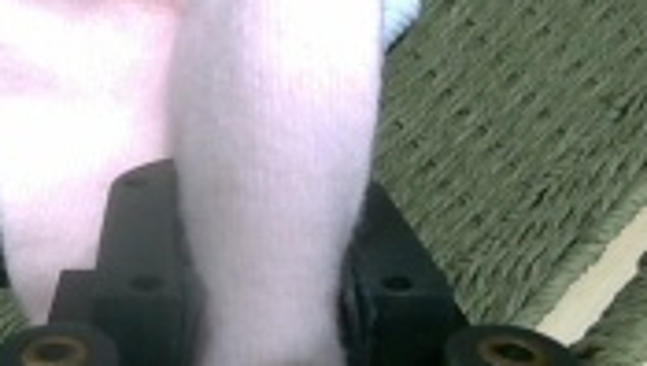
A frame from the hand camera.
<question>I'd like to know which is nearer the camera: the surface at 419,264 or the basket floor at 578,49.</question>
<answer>the surface at 419,264</answer>
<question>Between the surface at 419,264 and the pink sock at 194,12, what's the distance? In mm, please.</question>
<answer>approximately 40 millimeters</answer>
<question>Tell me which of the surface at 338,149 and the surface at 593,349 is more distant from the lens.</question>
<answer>the surface at 593,349</answer>
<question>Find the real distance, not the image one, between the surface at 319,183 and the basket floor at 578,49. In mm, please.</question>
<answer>approximately 268 millimeters</answer>
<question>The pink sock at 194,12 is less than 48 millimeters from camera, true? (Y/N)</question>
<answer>N</answer>
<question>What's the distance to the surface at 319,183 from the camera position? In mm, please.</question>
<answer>approximately 85 millimeters</answer>
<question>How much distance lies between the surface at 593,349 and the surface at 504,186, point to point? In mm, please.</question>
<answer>approximately 134 millimeters</answer>
